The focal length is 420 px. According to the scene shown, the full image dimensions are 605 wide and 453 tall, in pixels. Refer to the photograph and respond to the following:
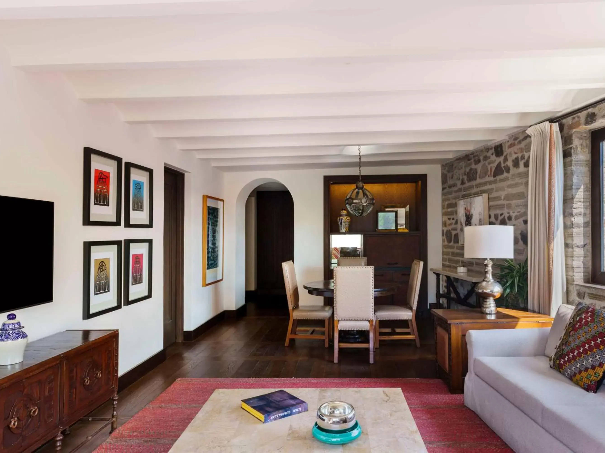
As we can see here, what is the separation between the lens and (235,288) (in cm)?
686

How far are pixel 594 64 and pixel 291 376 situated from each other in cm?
345

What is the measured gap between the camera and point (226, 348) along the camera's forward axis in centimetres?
494

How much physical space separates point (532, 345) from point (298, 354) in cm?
243

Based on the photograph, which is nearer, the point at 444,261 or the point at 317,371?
the point at 317,371

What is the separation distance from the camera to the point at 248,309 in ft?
25.0

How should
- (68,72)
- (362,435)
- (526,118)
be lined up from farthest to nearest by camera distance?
(526,118)
(68,72)
(362,435)

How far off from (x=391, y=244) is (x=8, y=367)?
5587 millimetres

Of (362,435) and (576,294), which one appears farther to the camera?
(576,294)

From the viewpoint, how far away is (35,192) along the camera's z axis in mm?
2686

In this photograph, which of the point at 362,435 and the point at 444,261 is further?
the point at 444,261

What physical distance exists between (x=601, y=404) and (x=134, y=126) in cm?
409

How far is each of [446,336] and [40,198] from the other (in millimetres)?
3188

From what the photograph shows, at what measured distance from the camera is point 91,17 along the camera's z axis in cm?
200

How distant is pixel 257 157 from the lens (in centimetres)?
562

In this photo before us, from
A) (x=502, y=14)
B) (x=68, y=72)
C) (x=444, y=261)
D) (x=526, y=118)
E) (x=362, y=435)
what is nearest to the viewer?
(x=362, y=435)

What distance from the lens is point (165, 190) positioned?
5.16m

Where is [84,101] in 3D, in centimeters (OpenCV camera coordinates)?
(-164, -95, 321)

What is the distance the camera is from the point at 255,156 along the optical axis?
547 cm

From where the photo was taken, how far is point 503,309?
3.76 metres

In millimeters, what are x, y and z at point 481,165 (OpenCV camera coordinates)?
(2260, -771, 5248)

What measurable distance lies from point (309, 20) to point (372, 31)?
0.37 meters

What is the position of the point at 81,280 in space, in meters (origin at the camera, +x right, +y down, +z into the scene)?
(-1.63, 0.40, 3.14)
